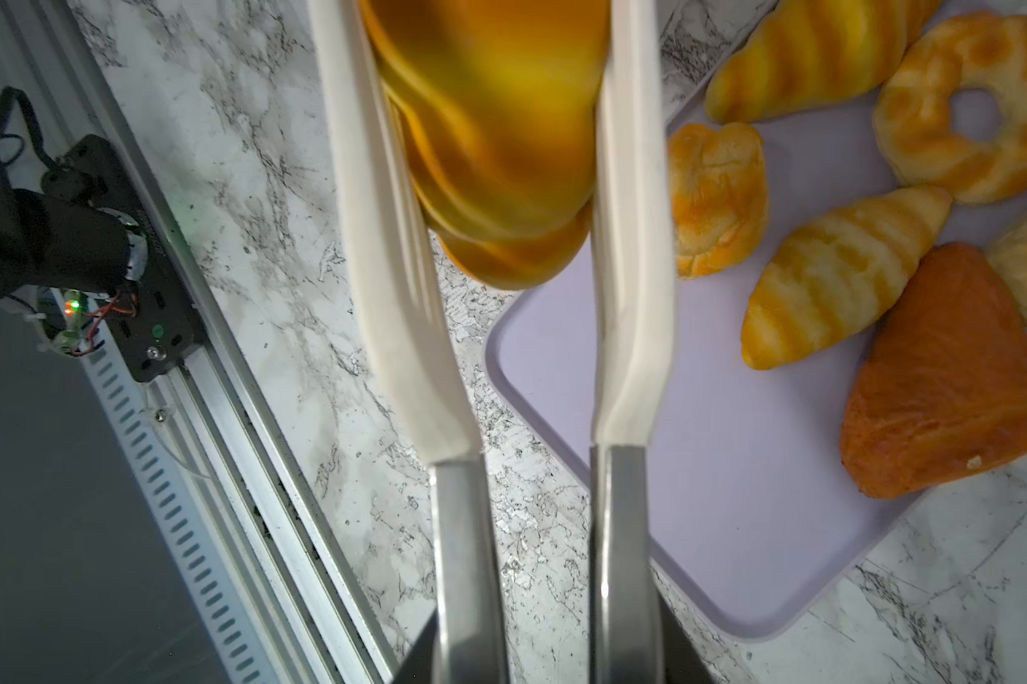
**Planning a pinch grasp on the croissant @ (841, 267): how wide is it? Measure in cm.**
6.5 cm

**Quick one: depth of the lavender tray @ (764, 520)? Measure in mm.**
274 mm

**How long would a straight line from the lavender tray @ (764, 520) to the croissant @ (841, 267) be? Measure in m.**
0.157 m

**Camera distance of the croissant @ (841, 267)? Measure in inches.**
9.1 in

